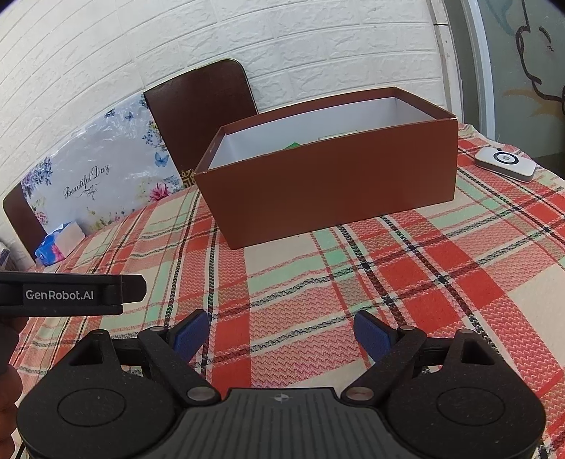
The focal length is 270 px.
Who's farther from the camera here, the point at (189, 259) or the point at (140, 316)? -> point at (189, 259)
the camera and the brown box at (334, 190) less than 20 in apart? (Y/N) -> Y
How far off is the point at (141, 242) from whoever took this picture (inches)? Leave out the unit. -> 16.1
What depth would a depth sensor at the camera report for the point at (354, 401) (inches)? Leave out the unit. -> 2.0
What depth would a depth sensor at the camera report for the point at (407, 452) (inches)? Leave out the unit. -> 1.3
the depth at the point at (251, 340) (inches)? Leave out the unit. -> 7.8
